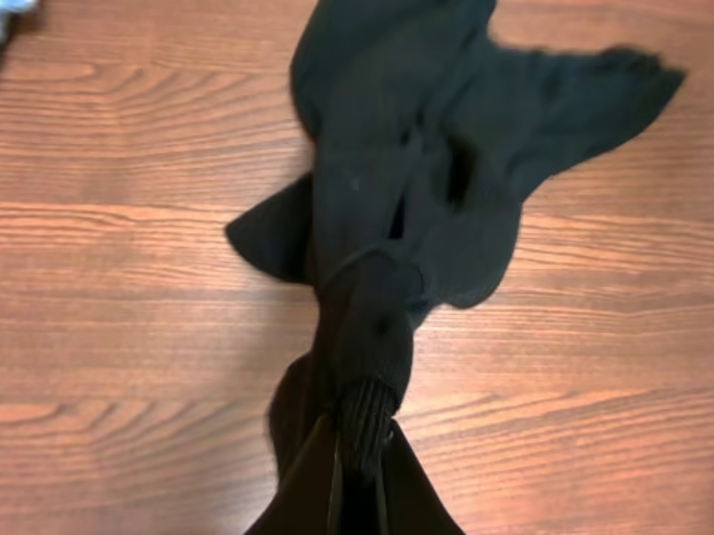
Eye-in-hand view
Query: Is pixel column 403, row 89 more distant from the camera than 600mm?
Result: No.
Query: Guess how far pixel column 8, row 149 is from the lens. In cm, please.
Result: Roughly 39.5cm from the viewpoint.
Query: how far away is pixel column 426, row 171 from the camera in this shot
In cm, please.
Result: Roughly 42.0cm.
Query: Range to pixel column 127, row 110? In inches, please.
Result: I'd estimate 16.2in.
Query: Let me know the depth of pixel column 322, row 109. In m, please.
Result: Somewhere near 0.426m.
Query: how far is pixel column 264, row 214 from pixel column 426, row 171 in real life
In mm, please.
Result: It comes to 144mm.
